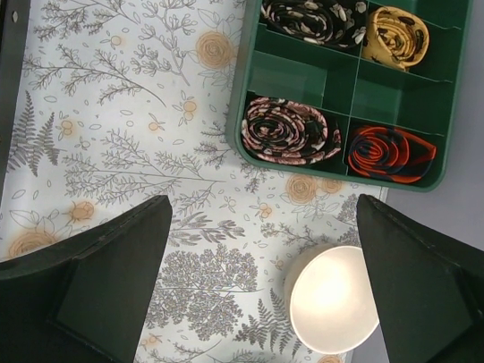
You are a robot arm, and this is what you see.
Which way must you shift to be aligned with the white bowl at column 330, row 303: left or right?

right

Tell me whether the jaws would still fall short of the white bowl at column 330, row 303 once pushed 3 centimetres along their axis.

yep

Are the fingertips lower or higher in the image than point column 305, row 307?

higher

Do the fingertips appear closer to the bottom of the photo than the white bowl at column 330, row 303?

nope

